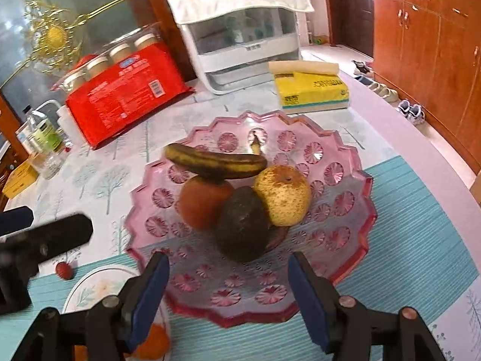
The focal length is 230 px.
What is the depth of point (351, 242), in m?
0.18
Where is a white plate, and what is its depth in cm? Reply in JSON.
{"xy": [106, 280], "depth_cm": 28.3}
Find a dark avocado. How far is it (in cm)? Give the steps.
Pixel: (242, 227)
Opposite edges: (232, 260), (256, 193)
Size in the image = √((256 − 232)² + (260 − 193)²) = 71 px
Physical size ≈ 7.2 cm
Depth = focal length × physical size ÷ size in the image = 230 × 7.2 ÷ 71 = 23.3 cm
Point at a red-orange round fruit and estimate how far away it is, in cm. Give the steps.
Pixel: (203, 198)
Opposite edges: (189, 224), (212, 179)
Size in the image = √((212 − 189)² + (224 − 179)²) = 51 px
Physical size ≈ 5.9 cm
Depth = focal length × physical size ÷ size in the image = 230 × 5.9 ÷ 51 = 26.6 cm
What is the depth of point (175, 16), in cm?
32.1
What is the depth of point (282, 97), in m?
0.38
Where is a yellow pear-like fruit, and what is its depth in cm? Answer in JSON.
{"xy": [284, 189], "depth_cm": 22.9}
